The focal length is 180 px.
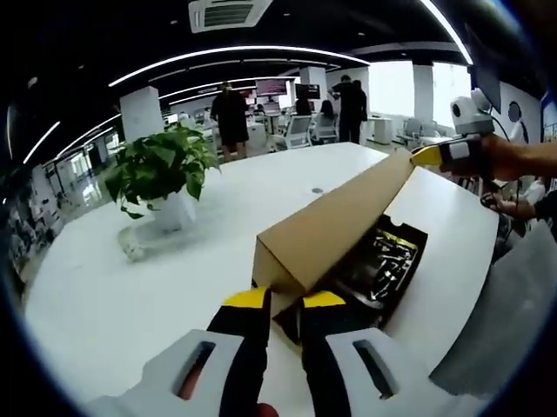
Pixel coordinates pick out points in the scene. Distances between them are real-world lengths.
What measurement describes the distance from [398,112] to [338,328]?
19.197 feet

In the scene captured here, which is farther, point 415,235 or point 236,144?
point 236,144

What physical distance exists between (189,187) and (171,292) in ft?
0.799

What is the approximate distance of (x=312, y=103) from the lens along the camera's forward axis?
3.782 meters

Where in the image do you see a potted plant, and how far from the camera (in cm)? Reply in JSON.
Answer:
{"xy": [161, 175], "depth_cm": 37.5}

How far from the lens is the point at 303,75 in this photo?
543.8 cm

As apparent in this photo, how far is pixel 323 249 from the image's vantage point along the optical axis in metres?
0.098

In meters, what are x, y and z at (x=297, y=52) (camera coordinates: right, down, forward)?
(0.359, -4.581, 3.998)

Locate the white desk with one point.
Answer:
(131, 295)

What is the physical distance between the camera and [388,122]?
394.1cm

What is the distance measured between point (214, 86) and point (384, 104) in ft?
18.325

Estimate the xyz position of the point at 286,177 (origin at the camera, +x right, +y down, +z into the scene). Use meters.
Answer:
(0.007, -0.125, 0.767)

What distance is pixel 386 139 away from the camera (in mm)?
4138

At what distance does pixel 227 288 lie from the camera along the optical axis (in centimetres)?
32.4

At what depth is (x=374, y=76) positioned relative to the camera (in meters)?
4.184

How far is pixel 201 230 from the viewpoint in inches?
19.37

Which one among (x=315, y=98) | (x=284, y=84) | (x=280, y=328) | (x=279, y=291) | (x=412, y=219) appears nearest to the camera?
(x=279, y=291)

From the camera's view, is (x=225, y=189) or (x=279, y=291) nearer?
(x=279, y=291)

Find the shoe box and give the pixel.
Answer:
(348, 252)

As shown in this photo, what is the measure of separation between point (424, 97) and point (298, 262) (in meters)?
5.666
